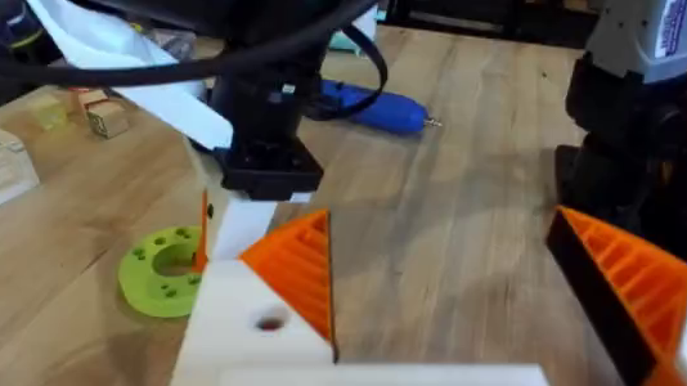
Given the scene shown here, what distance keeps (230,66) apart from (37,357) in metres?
0.267

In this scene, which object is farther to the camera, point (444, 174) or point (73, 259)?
point (444, 174)

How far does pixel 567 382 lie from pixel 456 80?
20.21 inches

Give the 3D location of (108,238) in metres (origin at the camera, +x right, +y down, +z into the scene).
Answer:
(-0.211, 0.041, 0.415)

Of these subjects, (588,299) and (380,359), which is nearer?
(588,299)

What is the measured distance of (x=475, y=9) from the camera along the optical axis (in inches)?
69.27

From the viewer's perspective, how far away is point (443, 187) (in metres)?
0.500

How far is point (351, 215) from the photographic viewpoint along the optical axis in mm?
455

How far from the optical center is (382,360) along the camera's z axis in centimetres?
32.6

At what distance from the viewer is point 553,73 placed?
0.767 metres

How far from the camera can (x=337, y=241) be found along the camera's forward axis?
0.425 meters

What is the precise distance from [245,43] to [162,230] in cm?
21.5

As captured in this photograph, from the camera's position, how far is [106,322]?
1.124ft

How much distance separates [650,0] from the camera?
33.6cm

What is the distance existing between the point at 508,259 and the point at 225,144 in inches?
10.79

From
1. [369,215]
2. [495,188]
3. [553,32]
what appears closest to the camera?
[369,215]

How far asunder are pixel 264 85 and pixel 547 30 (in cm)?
171.6

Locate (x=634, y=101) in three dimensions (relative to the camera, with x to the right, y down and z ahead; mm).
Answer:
(226, -71, 371)

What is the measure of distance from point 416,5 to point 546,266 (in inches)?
64.66

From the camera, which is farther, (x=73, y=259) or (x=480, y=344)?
(x=73, y=259)

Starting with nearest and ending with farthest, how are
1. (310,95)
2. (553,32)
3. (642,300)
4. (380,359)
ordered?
(642,300) < (310,95) < (380,359) < (553,32)

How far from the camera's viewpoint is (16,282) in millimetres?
370

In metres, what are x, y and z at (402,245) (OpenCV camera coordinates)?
(0.053, 0.047, 0.424)
